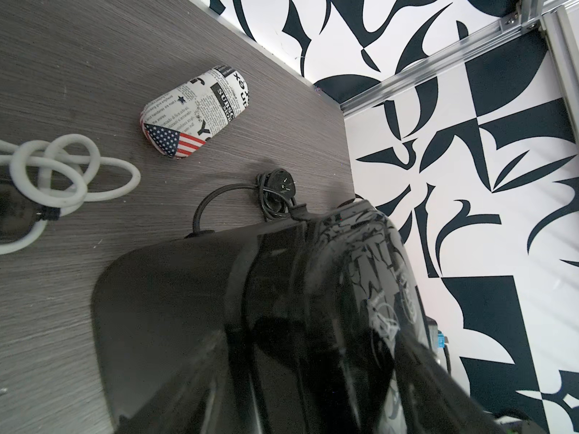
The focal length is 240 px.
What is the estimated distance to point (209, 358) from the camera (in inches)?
2.97

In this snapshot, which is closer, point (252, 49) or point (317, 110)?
point (252, 49)

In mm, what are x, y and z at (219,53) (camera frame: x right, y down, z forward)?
(-106, -236, 374)

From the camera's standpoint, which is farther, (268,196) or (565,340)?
(565,340)

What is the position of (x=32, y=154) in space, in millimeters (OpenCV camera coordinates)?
(-186, -43, 188)

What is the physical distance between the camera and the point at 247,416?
8.9 centimetres

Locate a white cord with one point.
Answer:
[52,165]

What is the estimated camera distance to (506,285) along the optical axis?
483 mm

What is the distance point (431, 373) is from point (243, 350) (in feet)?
0.211

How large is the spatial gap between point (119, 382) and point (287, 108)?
1.479 ft

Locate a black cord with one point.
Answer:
[273,187]

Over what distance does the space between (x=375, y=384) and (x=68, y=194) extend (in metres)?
0.230

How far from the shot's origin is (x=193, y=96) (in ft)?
0.920

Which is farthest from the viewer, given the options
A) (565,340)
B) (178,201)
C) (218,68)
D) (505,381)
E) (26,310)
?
(505,381)

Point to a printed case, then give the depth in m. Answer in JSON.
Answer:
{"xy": [195, 112], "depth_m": 0.280}

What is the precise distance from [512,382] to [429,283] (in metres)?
0.225

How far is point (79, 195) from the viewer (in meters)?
0.192

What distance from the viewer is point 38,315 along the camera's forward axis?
197mm

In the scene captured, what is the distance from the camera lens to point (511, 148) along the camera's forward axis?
477 mm

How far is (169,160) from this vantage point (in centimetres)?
28.8
